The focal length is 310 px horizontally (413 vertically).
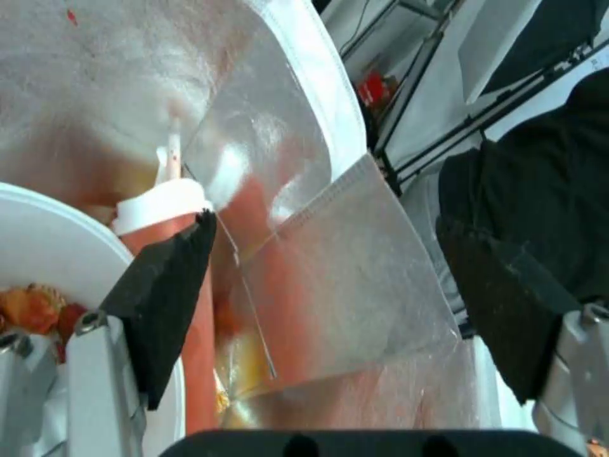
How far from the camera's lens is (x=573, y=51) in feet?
3.838

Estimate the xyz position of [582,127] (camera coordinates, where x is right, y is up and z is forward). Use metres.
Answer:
(0.494, 0.135, 0.553)

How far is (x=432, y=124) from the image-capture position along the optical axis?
7.014 ft

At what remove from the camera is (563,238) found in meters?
0.557

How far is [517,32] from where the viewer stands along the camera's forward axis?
1.072 m

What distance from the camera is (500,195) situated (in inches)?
24.10

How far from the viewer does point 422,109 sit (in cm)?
215.2

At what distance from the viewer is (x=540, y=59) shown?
1167 millimetres

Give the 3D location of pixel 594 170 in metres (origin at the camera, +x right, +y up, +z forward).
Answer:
(0.498, 0.076, 0.535)

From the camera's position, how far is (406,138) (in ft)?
7.506

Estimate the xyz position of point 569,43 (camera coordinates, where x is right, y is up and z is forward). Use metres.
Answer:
(0.969, 0.506, 1.136)

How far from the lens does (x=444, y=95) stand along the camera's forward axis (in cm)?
206.4
